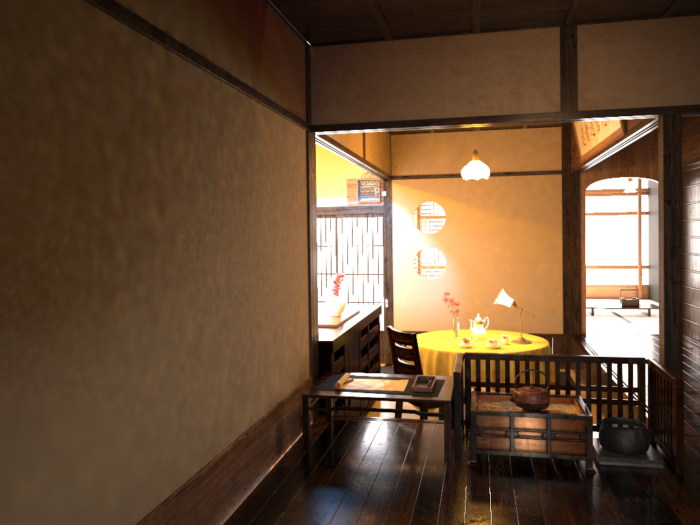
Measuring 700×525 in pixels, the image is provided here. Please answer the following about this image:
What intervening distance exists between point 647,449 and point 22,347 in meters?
3.21

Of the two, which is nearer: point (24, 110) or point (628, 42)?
point (24, 110)

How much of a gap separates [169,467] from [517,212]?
245 inches

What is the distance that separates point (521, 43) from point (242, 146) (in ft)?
6.68

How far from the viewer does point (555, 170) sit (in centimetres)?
757

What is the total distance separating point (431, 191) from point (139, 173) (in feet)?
20.0

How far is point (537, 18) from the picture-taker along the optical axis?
12.3 feet

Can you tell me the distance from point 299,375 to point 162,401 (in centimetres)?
175

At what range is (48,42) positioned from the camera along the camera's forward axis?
65.4 inches

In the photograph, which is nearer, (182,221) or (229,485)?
(182,221)

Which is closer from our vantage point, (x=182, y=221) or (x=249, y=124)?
(x=182, y=221)

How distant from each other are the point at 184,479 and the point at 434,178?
6045 mm

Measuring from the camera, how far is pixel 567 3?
138 inches

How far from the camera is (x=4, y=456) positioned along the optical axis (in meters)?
1.50

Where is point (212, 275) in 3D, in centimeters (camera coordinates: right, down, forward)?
(-60, 14, 267)

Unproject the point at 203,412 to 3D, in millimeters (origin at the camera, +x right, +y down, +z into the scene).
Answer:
(-621, 709, 2564)

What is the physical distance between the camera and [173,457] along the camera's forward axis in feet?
7.60

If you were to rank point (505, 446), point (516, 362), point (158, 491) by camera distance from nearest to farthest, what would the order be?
point (158, 491)
point (505, 446)
point (516, 362)

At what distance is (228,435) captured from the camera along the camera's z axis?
282 centimetres

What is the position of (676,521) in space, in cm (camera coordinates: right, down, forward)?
(144, 122, 268)

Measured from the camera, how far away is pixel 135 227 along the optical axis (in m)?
2.07

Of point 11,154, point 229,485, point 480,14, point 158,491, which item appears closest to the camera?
point 11,154

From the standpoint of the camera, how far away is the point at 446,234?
25.9 ft
